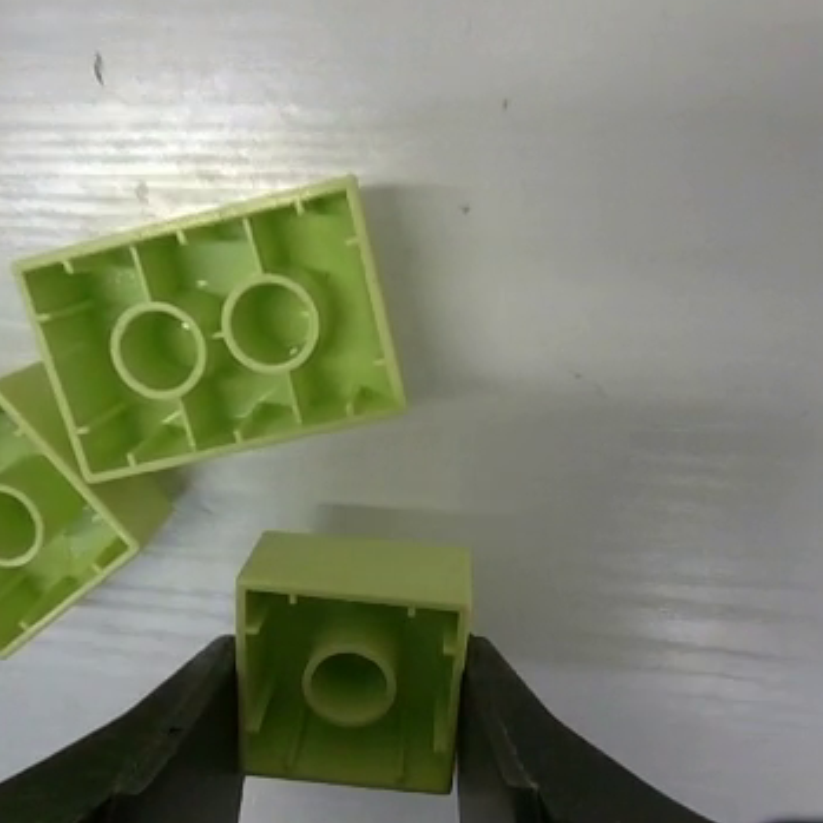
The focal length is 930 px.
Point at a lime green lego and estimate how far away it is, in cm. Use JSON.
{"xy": [215, 333], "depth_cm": 12.7}
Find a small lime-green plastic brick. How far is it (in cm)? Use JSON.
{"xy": [352, 623], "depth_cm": 14.0}
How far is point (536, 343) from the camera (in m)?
0.143
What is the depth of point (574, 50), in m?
0.129
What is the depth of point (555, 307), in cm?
14.1
